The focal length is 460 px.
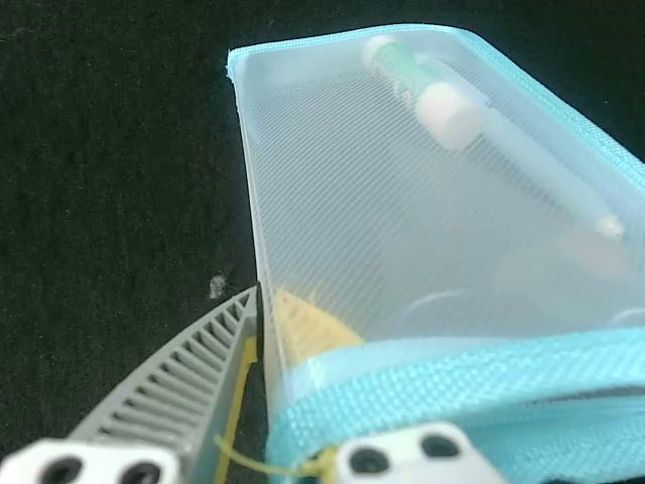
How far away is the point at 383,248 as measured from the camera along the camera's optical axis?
19.4 cm

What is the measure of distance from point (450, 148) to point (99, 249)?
0.656 feet

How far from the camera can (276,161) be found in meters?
0.222

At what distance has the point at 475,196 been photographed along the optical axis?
208 millimetres

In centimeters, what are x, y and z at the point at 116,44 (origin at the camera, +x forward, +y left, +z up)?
(28.1, 11.9, 11.6)

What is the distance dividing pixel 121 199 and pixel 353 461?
23.3cm

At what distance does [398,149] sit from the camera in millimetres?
221

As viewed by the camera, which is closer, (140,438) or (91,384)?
(140,438)

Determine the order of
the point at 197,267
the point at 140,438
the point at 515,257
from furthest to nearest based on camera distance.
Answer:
the point at 197,267 > the point at 515,257 > the point at 140,438

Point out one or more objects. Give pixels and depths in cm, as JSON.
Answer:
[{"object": "white-capped glue stick", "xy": [444, 109], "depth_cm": 22.4}]

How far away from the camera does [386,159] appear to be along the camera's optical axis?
0.217 m

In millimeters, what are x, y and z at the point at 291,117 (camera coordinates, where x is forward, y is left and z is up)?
(242, 10, 62)

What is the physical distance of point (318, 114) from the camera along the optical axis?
9.47 inches

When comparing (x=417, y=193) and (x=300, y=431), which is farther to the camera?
(x=417, y=193)

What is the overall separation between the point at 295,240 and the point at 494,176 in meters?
0.097

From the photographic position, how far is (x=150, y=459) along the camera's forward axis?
0.073 metres

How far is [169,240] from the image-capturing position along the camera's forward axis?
0.263 m

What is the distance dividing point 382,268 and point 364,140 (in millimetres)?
70
